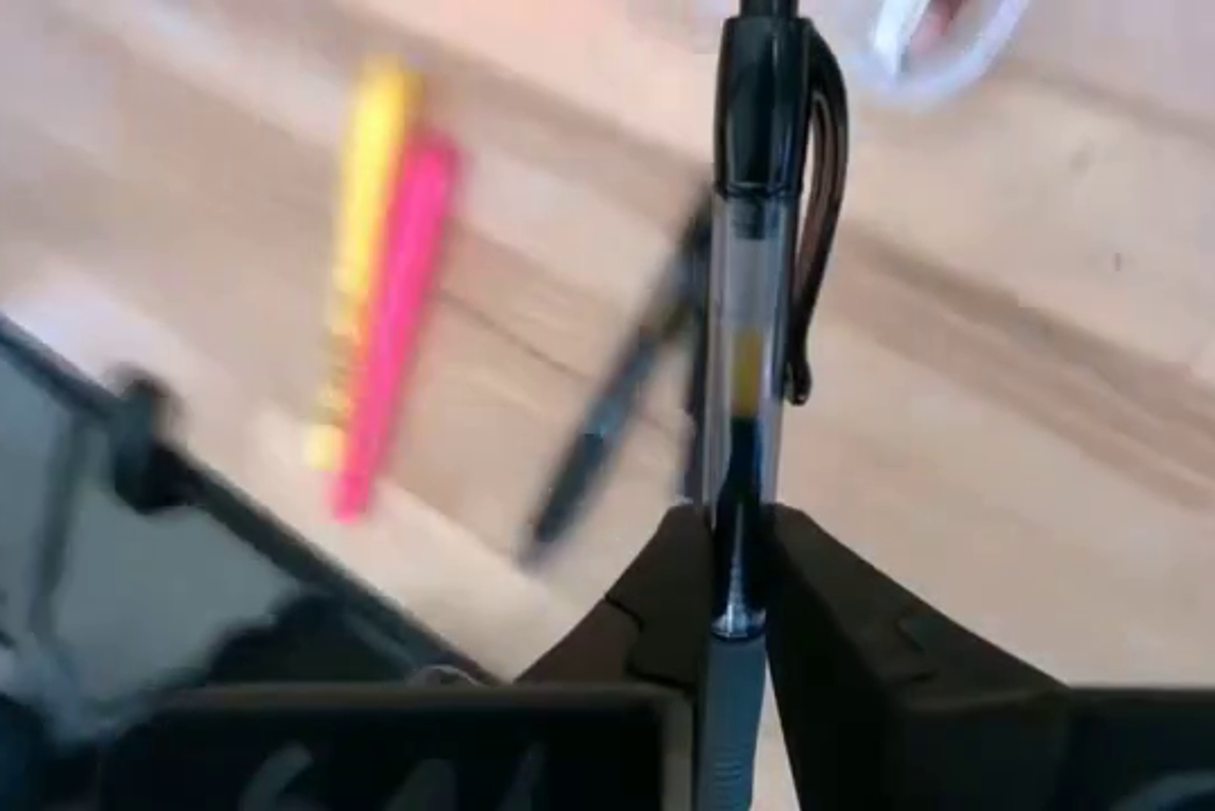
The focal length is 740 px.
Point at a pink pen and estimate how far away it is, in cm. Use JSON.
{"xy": [423, 184], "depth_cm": 21.1}
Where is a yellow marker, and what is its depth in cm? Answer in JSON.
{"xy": [389, 91], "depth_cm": 20.8}
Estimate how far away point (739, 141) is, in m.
0.086
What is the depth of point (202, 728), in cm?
3.5
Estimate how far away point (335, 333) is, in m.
0.234
